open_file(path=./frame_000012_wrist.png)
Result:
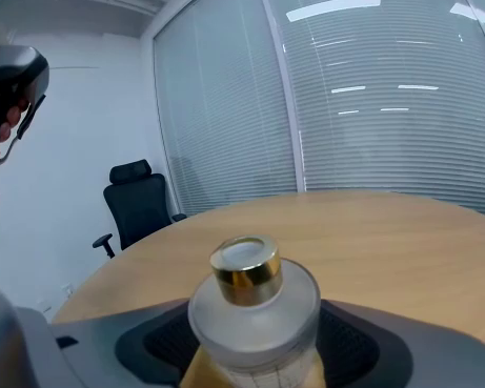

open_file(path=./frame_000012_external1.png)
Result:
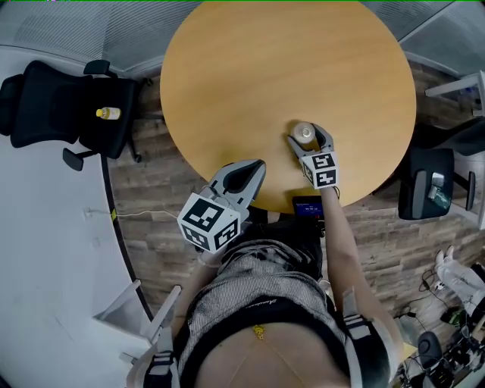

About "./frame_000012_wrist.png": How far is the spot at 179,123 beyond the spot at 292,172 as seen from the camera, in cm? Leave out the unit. 36.8
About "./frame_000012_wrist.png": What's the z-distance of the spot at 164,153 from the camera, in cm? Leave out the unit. 132.2
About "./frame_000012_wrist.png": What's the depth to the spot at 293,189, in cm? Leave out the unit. 80.1
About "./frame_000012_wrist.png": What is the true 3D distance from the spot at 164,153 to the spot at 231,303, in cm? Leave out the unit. 148.0
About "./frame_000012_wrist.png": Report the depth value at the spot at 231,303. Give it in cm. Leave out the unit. 6.4
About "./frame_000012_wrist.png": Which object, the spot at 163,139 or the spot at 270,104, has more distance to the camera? spot at 163,139
